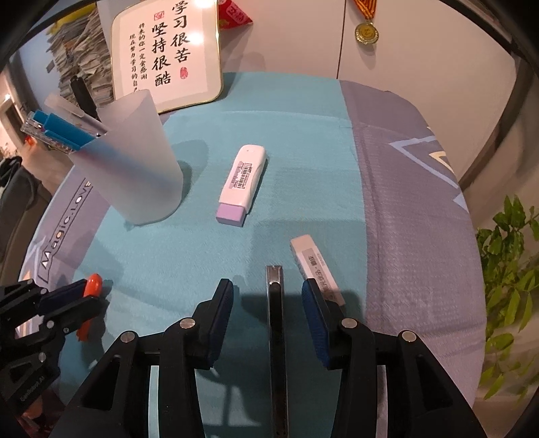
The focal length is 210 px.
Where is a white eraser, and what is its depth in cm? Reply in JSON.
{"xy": [316, 267], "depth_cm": 12.9}
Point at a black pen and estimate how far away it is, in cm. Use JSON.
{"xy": [276, 323], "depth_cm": 11.8}
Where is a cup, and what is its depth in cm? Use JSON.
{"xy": [131, 161], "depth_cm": 10.8}
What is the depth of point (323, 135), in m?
0.210
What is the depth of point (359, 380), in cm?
4.6
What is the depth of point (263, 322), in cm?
12.2
